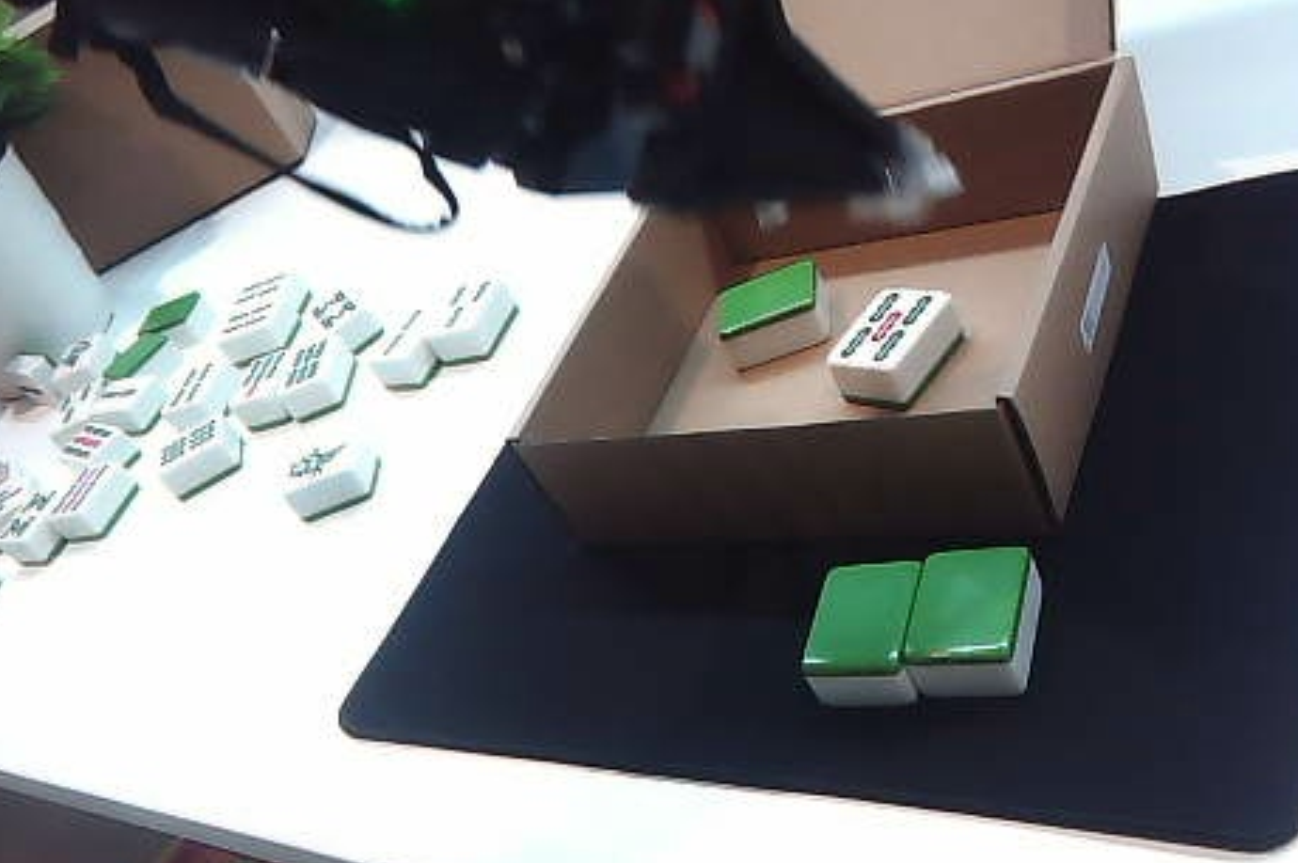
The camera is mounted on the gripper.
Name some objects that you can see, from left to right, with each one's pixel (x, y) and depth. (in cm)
1. white mahjong tile: [97, 497]; 75.1 cm
2. cardboard box: [122, 176]; 103.3 cm
3. green mahjong tile: [139, 351]; 86.8 cm
4. green mahjong tile: [170, 314]; 88.8 cm
5. white mahjong tile: [193, 461]; 72.3 cm
6. white mahjong tile: [342, 475]; 63.5 cm
7. white mahjong tile: [469, 325]; 67.2 cm
8. green mahjong tile: [771, 297]; 54.6 cm
9. green mahjong tile: [859, 627]; 40.2 cm
10. colorful block set: [943, 624]; 38.7 cm
11. green mahjong tile: [969, 607]; 38.6 cm

